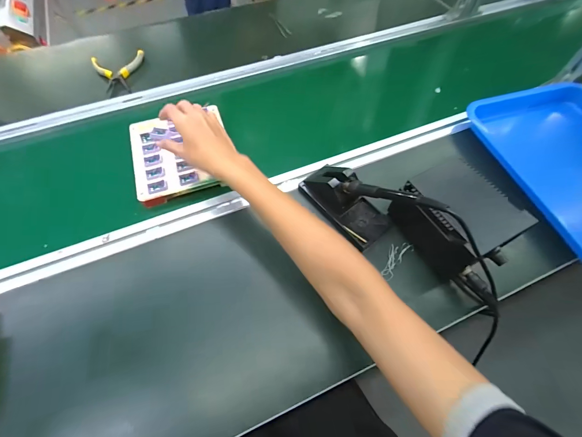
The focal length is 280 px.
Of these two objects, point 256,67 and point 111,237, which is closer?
point 111,237

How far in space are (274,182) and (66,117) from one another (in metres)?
0.493

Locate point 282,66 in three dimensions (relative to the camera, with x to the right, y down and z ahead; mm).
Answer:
(-21, -378, 689)

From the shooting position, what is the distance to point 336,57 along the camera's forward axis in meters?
0.713

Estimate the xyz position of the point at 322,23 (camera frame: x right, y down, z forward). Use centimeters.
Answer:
(11.3, -71.0, 100.8)

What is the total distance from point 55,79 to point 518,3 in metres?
1.494

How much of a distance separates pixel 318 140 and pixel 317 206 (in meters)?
1.402

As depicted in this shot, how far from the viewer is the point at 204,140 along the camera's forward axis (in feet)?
1.244

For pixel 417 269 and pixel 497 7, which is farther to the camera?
pixel 497 7

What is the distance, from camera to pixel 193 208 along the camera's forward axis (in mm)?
490

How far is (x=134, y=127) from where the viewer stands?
1.844ft

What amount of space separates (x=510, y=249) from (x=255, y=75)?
648mm

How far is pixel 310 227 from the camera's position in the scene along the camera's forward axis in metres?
0.321

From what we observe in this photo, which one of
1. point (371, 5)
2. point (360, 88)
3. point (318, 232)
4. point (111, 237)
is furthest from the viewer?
point (360, 88)

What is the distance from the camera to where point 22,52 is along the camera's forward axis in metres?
0.813

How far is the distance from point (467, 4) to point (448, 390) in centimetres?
97.2

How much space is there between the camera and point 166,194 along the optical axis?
0.481 m

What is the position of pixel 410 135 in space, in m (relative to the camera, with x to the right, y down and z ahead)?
(0.239, -0.166, 0.552)

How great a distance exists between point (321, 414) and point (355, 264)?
320mm

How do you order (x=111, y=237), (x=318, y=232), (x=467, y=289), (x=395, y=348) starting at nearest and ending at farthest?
(x=395, y=348) < (x=318, y=232) < (x=467, y=289) < (x=111, y=237)

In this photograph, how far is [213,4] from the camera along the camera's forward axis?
36.06 inches

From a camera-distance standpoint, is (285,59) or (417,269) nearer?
(417,269)

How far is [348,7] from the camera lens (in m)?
0.959
